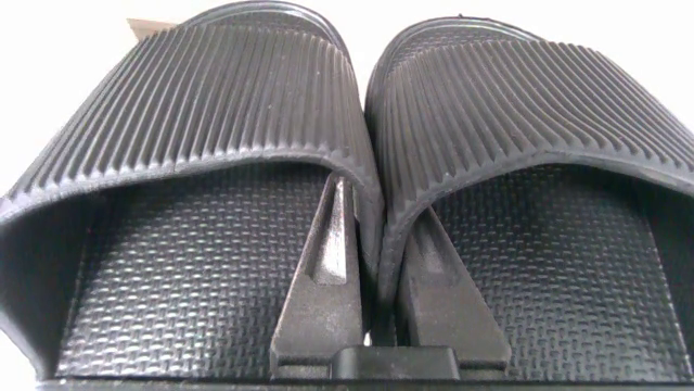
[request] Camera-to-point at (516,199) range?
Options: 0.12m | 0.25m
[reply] 0.12m
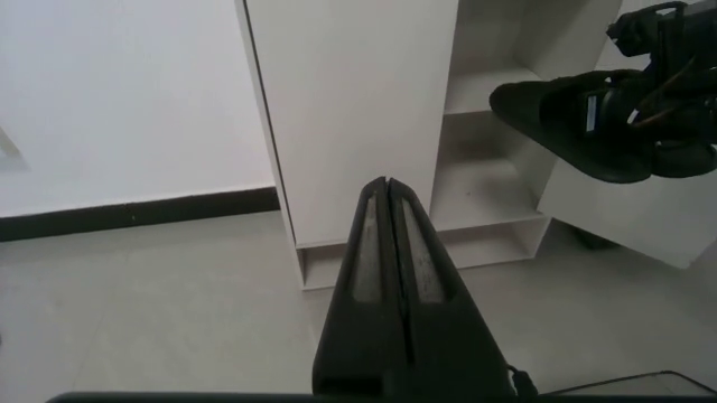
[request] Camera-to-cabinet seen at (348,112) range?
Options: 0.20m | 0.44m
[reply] 0.44m
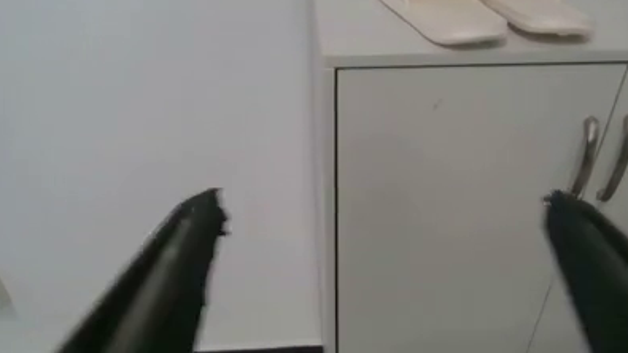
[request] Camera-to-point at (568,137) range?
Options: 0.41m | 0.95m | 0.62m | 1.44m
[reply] 0.41m
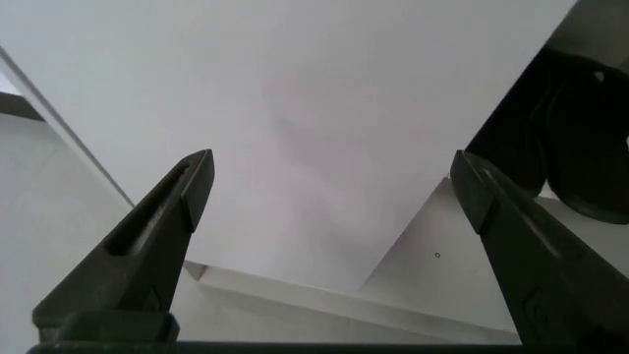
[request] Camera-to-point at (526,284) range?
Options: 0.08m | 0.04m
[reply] 0.08m
